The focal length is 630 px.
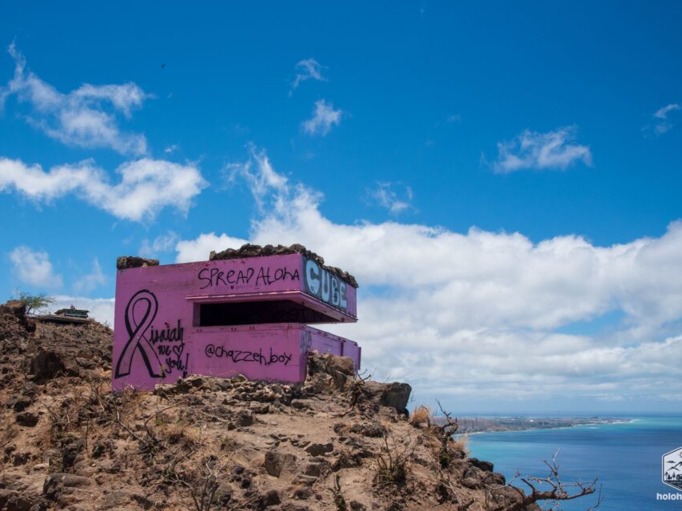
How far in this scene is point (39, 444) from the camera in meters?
13.1

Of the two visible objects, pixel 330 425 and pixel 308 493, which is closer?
pixel 308 493

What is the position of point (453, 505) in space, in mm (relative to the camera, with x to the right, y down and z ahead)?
(1940, 4330, 10889)

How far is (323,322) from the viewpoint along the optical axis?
19.0m

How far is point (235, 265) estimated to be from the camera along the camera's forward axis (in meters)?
15.9

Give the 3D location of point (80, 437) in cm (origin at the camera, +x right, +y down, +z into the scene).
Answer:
(-536, 374, 1264)

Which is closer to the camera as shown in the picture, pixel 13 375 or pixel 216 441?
pixel 216 441

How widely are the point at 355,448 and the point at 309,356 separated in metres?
4.04

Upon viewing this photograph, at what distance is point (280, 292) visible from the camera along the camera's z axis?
15293 mm

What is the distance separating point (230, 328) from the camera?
15.7m

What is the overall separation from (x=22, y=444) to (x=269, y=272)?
6.73m

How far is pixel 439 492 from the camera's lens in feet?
36.3

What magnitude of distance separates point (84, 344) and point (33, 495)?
10974mm

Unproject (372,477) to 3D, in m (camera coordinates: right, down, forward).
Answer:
(0.55, 3.86, 10.92)

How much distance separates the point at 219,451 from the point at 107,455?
2.16 m

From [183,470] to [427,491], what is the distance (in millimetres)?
4220

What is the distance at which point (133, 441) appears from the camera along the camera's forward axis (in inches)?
461

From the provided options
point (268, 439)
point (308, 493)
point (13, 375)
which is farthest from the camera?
point (13, 375)

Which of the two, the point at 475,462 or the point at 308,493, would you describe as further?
the point at 475,462

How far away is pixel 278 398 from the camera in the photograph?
46.9 ft

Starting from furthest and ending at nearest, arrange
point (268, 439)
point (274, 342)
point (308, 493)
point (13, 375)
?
point (13, 375) → point (274, 342) → point (268, 439) → point (308, 493)

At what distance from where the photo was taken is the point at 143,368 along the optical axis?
649 inches

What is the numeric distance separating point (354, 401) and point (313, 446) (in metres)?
3.41
